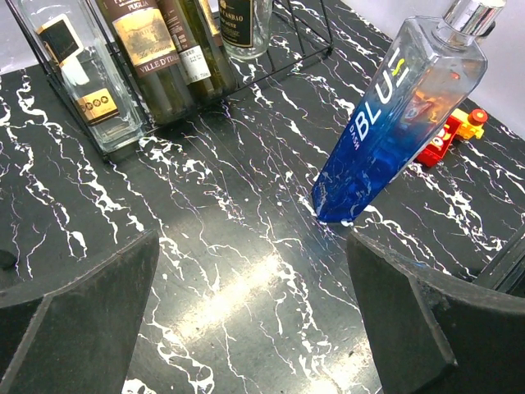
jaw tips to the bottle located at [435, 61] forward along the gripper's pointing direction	152 millimetres.
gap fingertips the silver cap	223 millimetres.
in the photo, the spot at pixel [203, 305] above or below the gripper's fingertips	Below.
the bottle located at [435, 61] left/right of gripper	Right.
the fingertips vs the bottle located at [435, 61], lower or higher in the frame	Lower.
